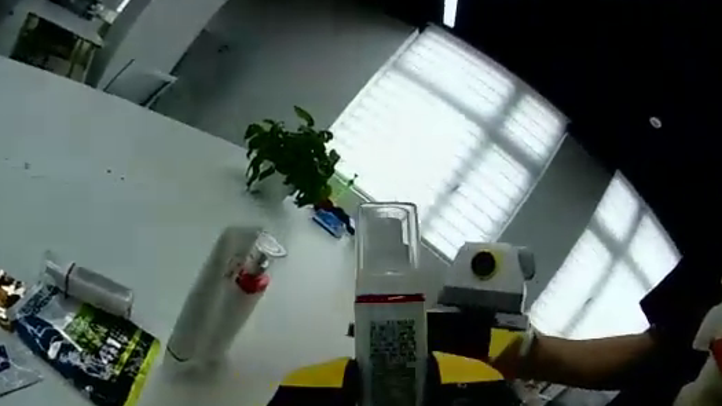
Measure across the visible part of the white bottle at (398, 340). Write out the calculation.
Actual span ≈ 2.7 cm
Edges: (355, 341), (427, 340)
Span in pixels = √((427 − 355)² + (341 − 340)²) = 72 px
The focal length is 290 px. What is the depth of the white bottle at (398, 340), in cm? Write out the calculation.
Depth = focal length × actual span ÷ span in pixels = 290 × 2.7 ÷ 72 = 10.9 cm
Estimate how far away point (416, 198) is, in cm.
249.5
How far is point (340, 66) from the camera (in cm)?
250.4
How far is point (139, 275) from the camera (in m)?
0.278
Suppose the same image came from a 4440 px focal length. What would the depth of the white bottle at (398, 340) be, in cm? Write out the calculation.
Depth = focal length × actual span ÷ span in pixels = 4440 × 2.7 ÷ 72 = 166.5 cm
